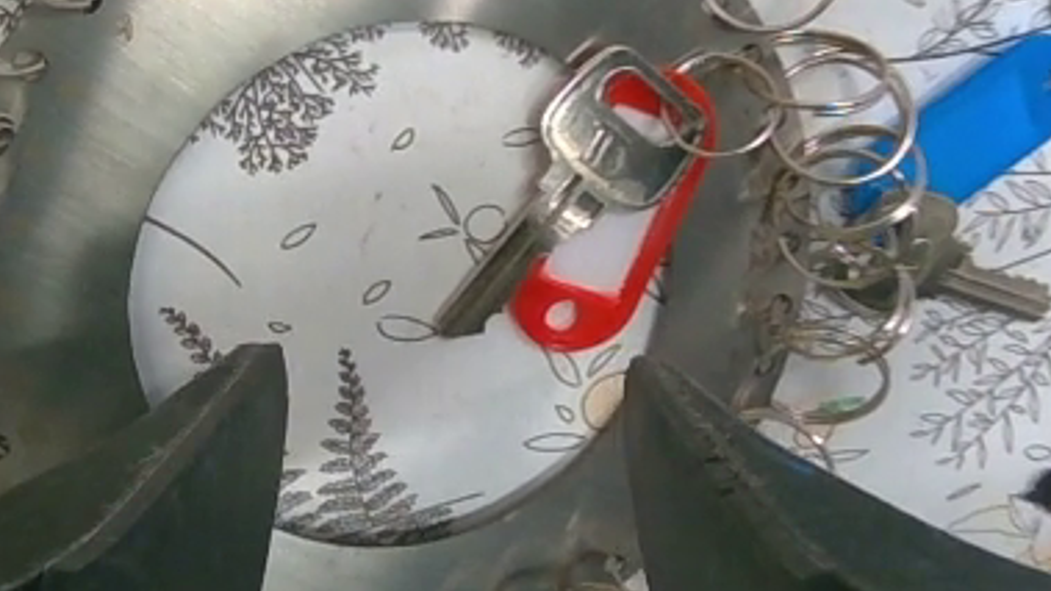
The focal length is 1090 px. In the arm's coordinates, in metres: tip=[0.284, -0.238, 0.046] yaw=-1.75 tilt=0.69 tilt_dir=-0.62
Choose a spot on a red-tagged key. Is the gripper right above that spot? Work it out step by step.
Red-tagged key: at (567, 317)
Where the gripper would land: (400, 319)
Offset right in the picture ≈ 0.028 m
Offset up in the picture ≈ -0.002 m
Picture right, in the arm's axes = (cos(yaw), sin(yaw)) = (cos(-1.75), sin(-1.75)) = (-0.178, -0.984)
Picture up, in the arm's axes = (-sin(yaw), cos(yaw)) = (0.984, -0.178)
Move = offset right * picture right + offset up * picture up = 0.028 * (-0.178, -0.984) + (-0.002) * (0.984, -0.178) = (-0.007, -0.027) m
Target = tip + move = (0.284, -0.238) + (-0.007, -0.027) = (0.277, -0.265) m
Length of the move = sqrt((-0.007)^2 + (-0.027)^2) = 0.028 m
Lined up (within 0.02 m)? 0.028 >= 0.02, so no
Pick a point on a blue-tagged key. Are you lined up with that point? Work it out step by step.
Blue-tagged key: at (985, 123)
Where the gripper would land: (400, 319)
Offset right in the picture ≈ 0.104 m
Offset up in the picture ≈ 0.028 m
Picture right, in the arm's axes = (cos(yaw), sin(yaw)) = (cos(-1.75), sin(-1.75)) = (-0.178, -0.984)
Picture up, in the arm's axes = (-sin(yaw), cos(yaw)) = (0.984, -0.178)
Move = offset right * picture right + offset up * picture up = 0.104 * (-0.178, -0.984) + 0.028 * (0.984, -0.178) = (0.009, -0.107) m
Target = tip + move = (0.284, -0.238) + (0.009, -0.107) = (0.293, -0.345) m
Length of the move = sqrt(0.009^2 + (-0.107)^2) = 0.107 m
Lined up (within 0.02 m)? 0.107 >= 0.02, so no
